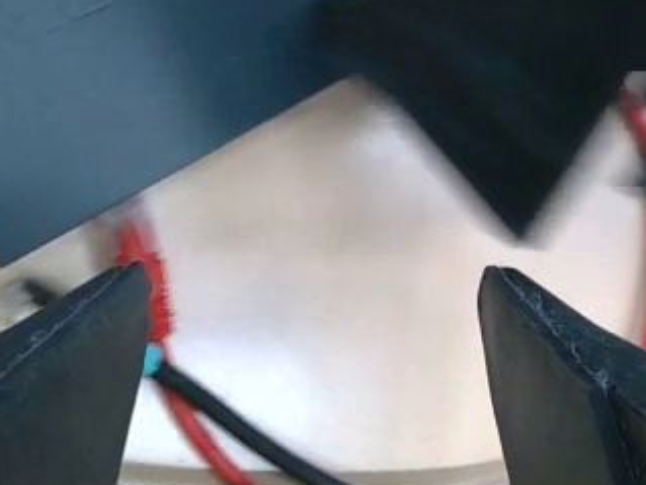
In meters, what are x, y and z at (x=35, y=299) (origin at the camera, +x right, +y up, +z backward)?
(-0.075, -0.015, -0.210)

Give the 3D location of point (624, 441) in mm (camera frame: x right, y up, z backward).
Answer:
(29, -19, -77)

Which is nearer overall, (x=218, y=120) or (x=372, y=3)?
(x=372, y=3)

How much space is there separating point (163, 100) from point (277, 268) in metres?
0.070

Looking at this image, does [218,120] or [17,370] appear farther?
[218,120]

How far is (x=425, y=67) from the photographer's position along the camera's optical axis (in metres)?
0.172

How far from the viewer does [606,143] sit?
31.2 centimetres

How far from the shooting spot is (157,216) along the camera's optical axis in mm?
225

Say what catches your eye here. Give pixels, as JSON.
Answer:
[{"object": "plug", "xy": [161, 309]}]

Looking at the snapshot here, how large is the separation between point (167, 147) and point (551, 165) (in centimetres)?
9.4

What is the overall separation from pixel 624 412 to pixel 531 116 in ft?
0.308

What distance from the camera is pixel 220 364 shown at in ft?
0.785

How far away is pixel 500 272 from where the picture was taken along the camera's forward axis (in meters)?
0.140

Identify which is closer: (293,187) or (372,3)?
(372,3)

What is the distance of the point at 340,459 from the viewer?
0.263 meters

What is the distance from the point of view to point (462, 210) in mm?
279

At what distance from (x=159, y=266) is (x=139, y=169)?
0.037 metres

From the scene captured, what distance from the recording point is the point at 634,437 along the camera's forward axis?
74 mm
